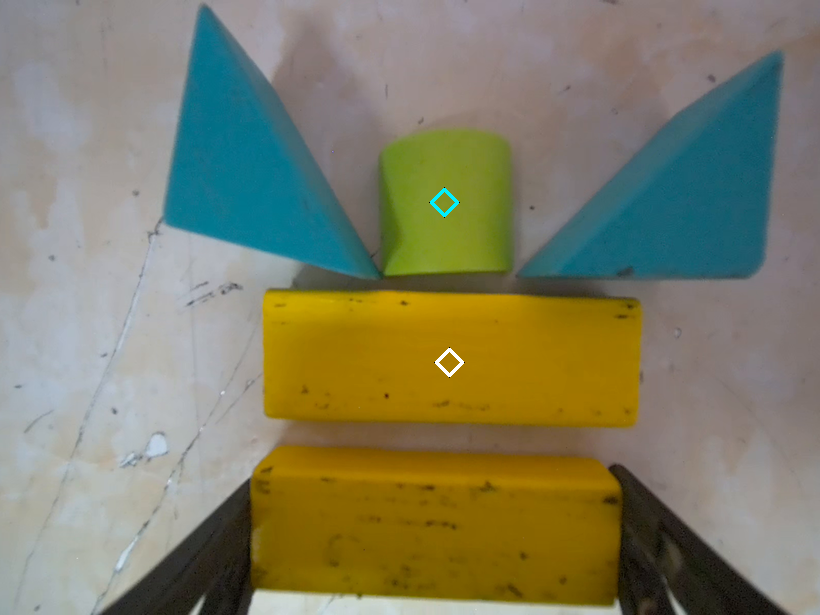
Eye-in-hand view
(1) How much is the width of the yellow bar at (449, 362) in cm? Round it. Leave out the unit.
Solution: 3
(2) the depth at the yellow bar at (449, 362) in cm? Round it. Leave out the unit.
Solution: 8
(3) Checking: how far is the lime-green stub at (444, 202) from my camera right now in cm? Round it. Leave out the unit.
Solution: 8
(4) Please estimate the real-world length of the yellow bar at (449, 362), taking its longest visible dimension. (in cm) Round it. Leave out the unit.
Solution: 9
